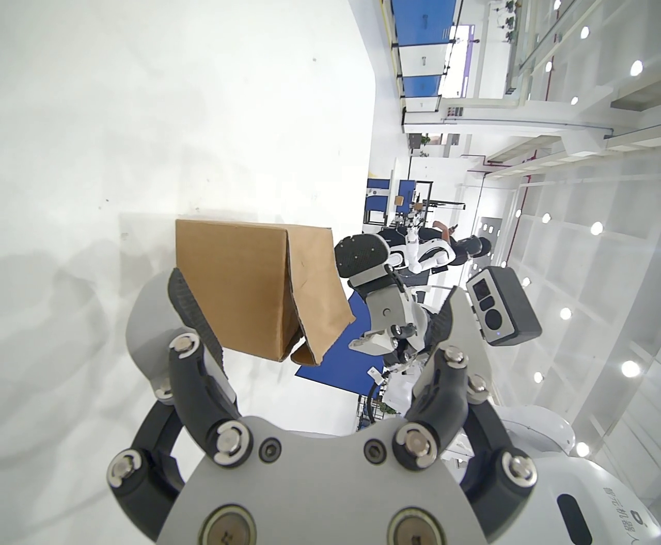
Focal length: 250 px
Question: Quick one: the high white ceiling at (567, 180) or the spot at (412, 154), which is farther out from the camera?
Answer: spot at (412, 154)

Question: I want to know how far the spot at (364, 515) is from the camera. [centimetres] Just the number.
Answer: 5

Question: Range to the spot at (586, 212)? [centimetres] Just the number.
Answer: 432

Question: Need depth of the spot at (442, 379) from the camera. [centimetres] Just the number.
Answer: 8

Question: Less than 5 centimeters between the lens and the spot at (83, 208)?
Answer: No.

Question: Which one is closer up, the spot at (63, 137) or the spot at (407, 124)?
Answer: spot at (63, 137)

